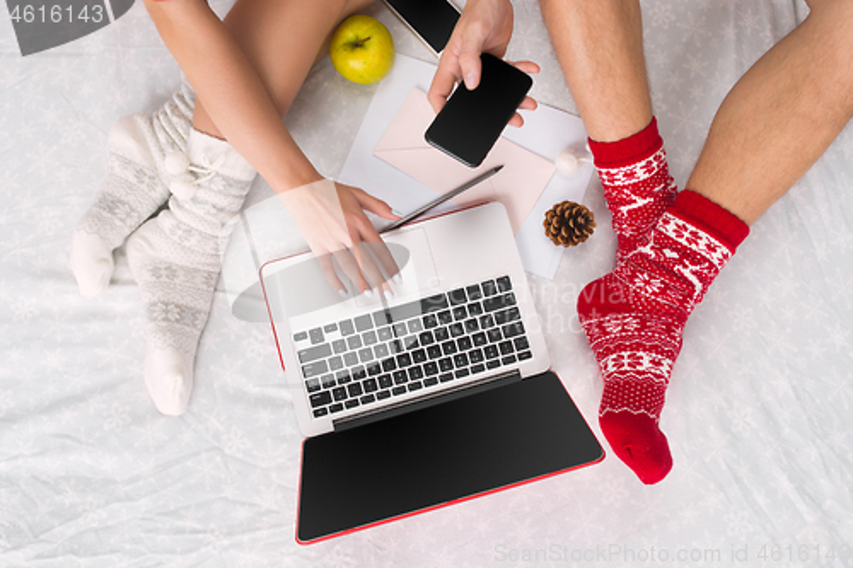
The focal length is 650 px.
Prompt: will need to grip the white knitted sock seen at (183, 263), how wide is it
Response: 11.0 cm

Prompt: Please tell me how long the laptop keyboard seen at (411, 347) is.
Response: 26.1 cm

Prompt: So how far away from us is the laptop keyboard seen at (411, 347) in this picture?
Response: 75.1 cm

